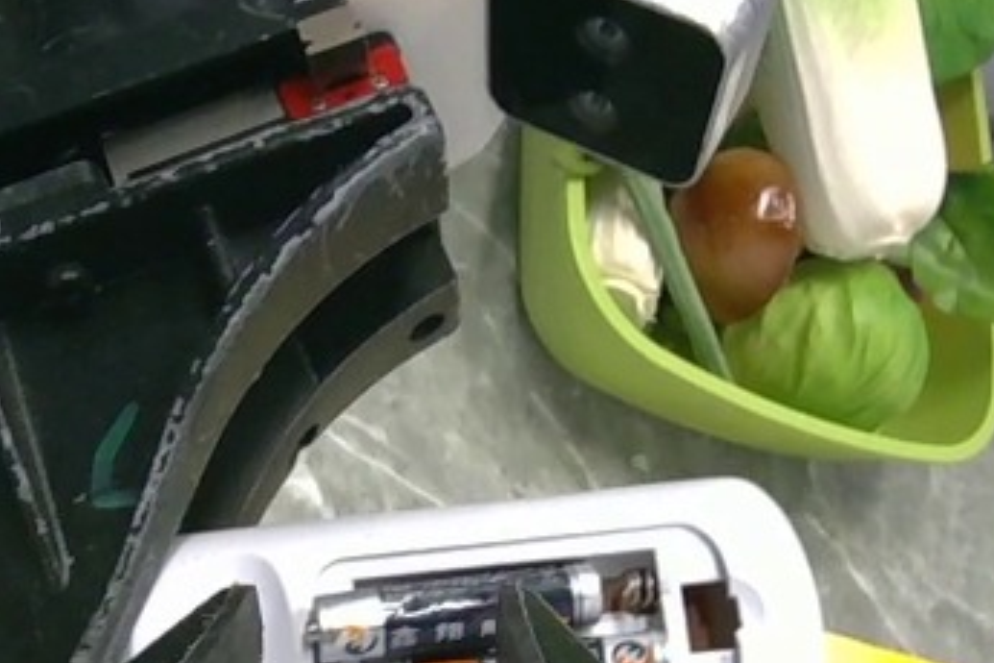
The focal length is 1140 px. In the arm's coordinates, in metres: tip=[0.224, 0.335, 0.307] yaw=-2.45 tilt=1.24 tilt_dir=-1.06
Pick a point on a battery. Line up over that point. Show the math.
Battery: at (396, 618)
Spot straight below the gripper: (314, 644)
Gap right in the picture ≈ 0.010 m
Gap up in the picture ≈ 0.003 m
Picture right, in the arm's axes = (cos(yaw), sin(yaw)) = (cos(-2.45), sin(-2.45)) = (-0.770, -0.638)
Picture up, in the arm's axes = (-sin(yaw), cos(yaw)) = (0.638, -0.770)
Move = gap right × picture right + gap up × picture up = 0.010 × (-0.770, -0.638) + 0.003 × (0.638, -0.770) = (-0.006, -0.009) m
New position = tip + move = (0.224, 0.335) + (-0.006, -0.009) = (0.218, 0.326) m
Length of the move = √((-0.006)² + (-0.009)²) = 0.011 m
Already lined up (within 0.02 m)? 0.011 < 0.02, so yes
